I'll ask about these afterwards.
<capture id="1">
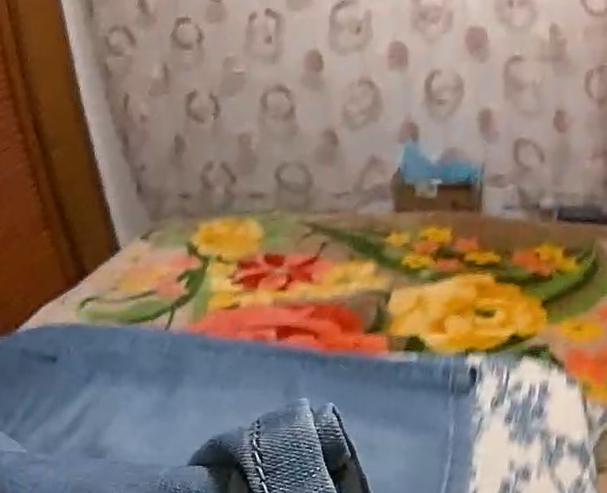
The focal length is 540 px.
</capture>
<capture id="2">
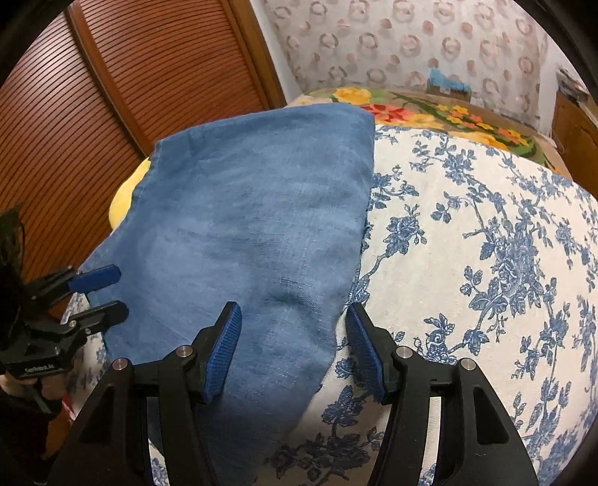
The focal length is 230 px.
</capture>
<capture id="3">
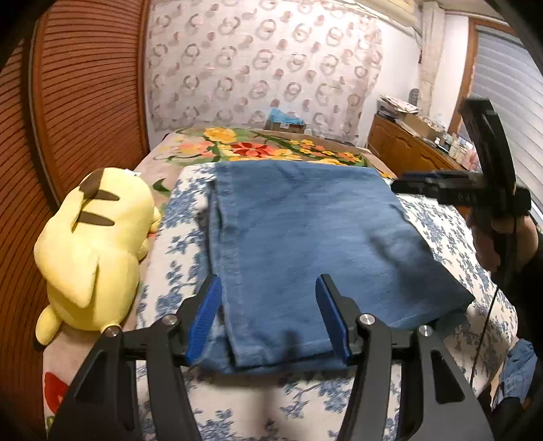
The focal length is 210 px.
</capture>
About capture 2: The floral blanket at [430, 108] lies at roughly 0.76 metres from the camera.
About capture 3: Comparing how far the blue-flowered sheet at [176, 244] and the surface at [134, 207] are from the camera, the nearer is the blue-flowered sheet at [176, 244].
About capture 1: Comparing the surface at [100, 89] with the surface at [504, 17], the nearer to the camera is the surface at [504, 17].
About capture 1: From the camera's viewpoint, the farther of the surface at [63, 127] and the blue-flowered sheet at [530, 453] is the surface at [63, 127].
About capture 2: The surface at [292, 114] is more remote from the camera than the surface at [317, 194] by 0.03 metres.
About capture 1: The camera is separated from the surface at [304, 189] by 2.20 metres.
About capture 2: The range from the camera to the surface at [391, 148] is 0.20 metres.
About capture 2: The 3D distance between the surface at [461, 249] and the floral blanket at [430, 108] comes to 1.02 metres.
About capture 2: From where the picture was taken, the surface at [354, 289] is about 0.13 metres away.
